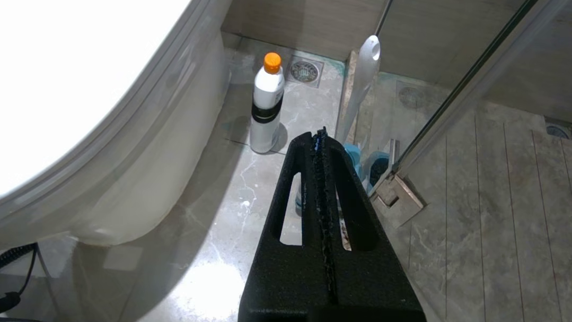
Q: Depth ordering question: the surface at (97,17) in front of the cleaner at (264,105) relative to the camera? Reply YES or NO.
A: YES
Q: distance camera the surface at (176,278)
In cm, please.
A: around 65.9 cm
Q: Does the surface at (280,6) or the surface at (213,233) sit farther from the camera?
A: the surface at (280,6)
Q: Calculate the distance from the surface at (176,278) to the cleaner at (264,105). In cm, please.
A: around 37.8 cm
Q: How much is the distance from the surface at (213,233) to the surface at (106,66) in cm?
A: around 43.3 cm
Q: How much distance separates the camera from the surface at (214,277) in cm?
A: around 66.9 cm
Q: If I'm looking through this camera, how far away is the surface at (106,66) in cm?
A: around 35.7 cm
